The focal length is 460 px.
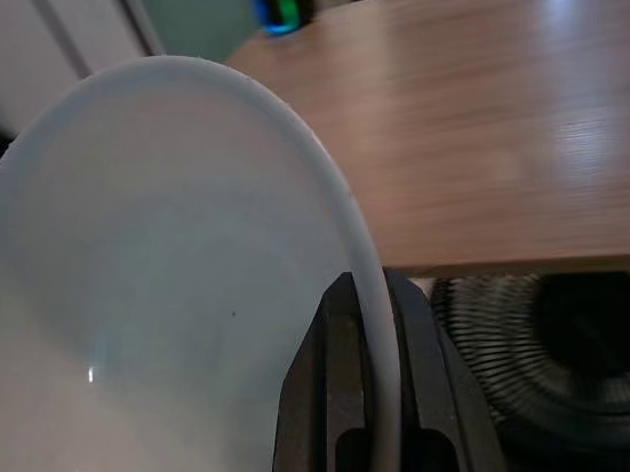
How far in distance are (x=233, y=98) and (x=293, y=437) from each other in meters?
0.069

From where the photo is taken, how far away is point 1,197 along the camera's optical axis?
13.5cm

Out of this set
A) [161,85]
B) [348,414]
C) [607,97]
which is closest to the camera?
[348,414]

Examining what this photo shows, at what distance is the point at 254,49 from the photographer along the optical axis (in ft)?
2.589

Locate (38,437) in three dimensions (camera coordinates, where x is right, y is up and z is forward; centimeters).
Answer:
(-8.2, -5.9, 13.8)

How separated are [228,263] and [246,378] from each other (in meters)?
0.032

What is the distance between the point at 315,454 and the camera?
65 millimetres

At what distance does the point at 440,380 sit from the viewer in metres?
0.072

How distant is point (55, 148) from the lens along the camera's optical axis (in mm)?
130

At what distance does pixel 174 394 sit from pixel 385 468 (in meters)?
0.086

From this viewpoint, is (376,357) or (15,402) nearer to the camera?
(376,357)

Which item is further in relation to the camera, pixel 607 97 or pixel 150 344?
pixel 607 97

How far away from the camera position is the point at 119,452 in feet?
0.455

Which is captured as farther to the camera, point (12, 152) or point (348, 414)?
point (12, 152)

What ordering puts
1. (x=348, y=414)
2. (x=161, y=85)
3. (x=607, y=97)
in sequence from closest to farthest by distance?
(x=348, y=414), (x=161, y=85), (x=607, y=97)

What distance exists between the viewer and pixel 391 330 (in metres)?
0.076

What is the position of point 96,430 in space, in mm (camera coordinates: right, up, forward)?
(-66, -59, 142)

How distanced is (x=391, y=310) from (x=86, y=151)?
101 mm

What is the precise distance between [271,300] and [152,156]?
0.052 metres

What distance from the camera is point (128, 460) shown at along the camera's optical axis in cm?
13.7

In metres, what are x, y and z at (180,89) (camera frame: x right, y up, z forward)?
(-0.032, 0.035, 0.110)

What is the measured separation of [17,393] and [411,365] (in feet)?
0.412

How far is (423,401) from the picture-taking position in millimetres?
69
